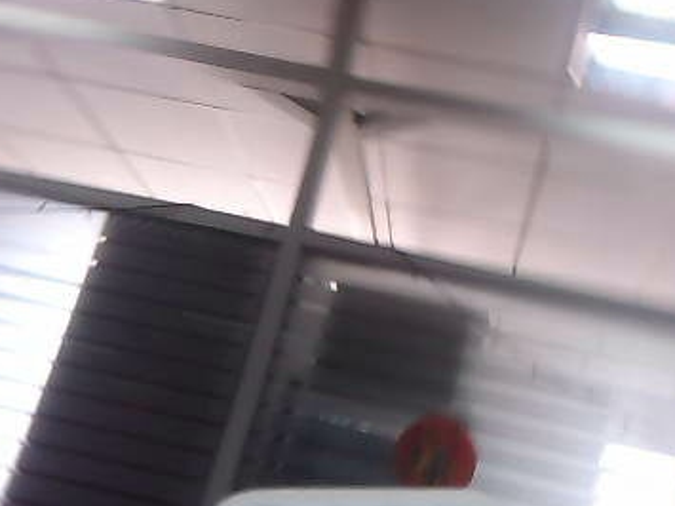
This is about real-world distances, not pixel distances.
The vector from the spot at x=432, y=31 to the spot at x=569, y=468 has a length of 1.27 m.
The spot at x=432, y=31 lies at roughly 2.43 m from the camera.
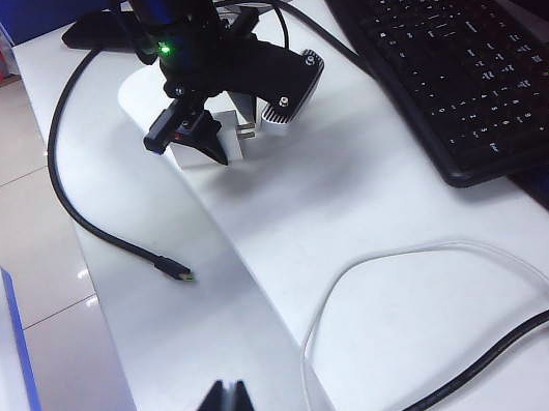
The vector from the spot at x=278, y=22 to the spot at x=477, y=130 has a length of 0.32 m.
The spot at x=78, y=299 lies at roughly 1.39 m from the camera.
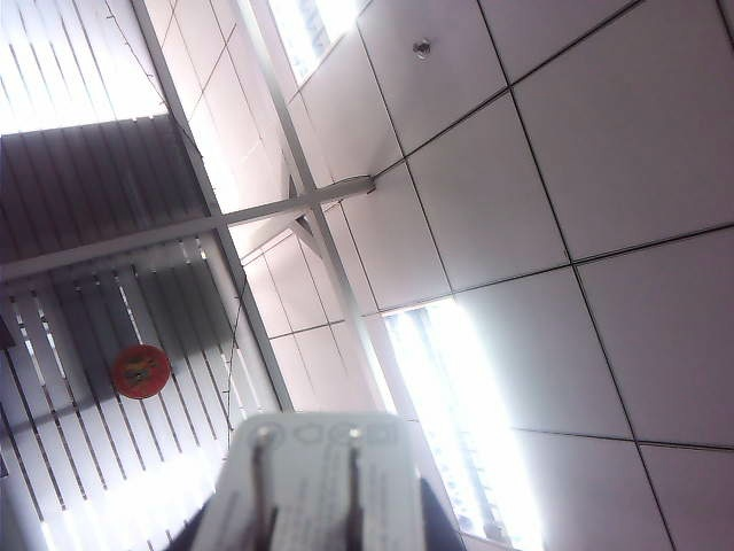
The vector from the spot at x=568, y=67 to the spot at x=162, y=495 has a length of 1.82 m.
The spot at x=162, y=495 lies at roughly 1.73 m from the camera.
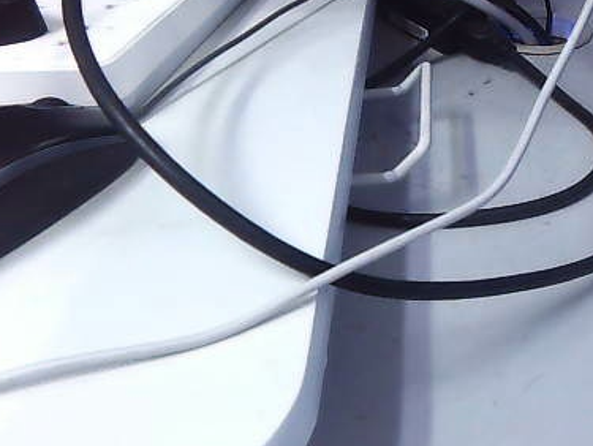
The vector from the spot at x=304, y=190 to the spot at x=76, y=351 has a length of 0.09 m.
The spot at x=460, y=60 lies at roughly 0.45 m from the camera.
